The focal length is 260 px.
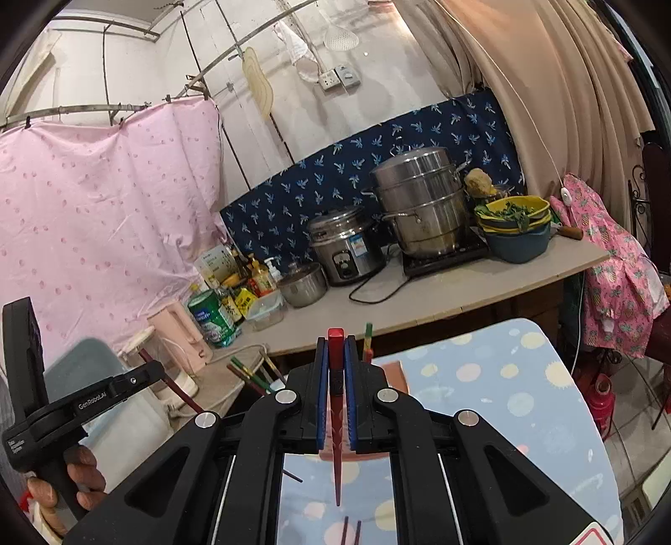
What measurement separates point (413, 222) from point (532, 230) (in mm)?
351

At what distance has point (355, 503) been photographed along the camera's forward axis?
0.277 meters

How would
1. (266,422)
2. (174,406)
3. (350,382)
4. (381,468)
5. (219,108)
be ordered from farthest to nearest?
(219,108), (174,406), (381,468), (350,382), (266,422)

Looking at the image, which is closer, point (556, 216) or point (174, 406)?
point (174, 406)

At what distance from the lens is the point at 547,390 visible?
0.288 meters

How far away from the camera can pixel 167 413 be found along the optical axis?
495 millimetres

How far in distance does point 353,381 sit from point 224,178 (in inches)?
58.07

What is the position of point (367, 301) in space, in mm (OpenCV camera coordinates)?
(90, 60, 781)

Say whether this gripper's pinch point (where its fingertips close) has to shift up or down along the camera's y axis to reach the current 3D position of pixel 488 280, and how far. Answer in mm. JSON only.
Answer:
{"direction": "up", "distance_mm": 39}

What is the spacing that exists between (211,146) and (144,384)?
1.331 m

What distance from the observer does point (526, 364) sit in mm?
359

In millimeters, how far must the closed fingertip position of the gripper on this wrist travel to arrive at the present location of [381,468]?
325

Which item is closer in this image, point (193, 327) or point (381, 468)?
point (381, 468)

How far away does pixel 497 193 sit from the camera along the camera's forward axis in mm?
750

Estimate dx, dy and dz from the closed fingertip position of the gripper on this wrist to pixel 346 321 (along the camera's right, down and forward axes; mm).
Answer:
(26, 77, 611)

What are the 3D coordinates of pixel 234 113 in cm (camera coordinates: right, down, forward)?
(-55.5, -90.6, 110.3)

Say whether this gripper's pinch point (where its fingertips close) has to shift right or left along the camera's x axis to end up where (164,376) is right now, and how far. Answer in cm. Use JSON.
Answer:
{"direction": "left", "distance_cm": 15.9}

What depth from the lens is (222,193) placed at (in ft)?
4.197

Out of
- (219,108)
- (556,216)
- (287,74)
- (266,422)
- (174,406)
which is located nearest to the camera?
(266,422)

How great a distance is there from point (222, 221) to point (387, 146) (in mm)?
912

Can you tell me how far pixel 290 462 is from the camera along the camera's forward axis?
39.5 centimetres

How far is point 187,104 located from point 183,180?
0.446 meters

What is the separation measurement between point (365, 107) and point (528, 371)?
1.186 m

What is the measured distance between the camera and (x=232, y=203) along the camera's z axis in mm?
1221

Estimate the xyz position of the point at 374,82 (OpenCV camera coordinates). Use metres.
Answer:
(0.172, -0.927, 0.938)

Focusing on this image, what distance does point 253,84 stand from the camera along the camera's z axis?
85.0cm

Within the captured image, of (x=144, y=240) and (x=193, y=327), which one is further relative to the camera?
(x=144, y=240)
